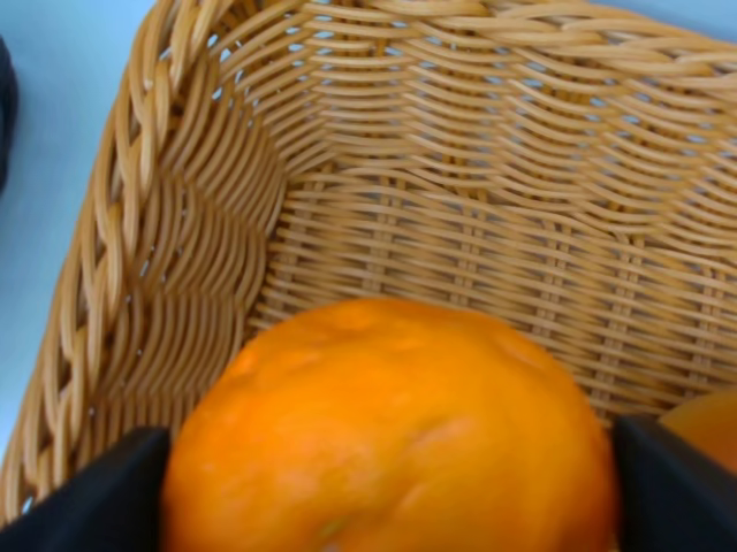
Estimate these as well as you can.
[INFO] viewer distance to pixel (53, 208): 26.9 centimeters
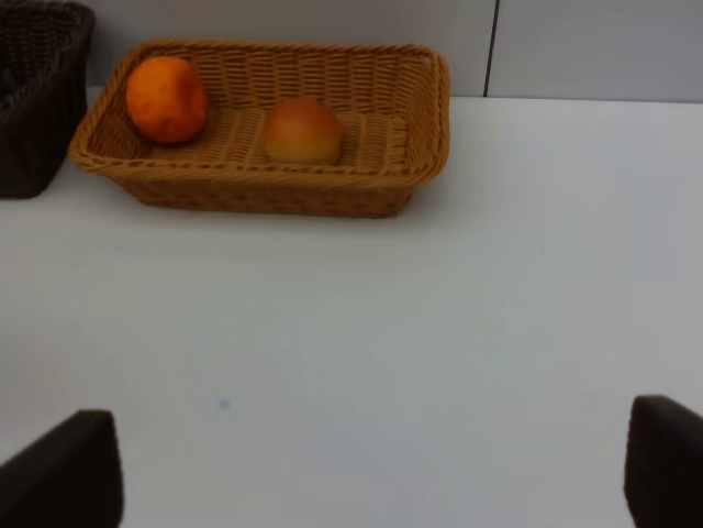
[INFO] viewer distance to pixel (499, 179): 57.4 centimeters
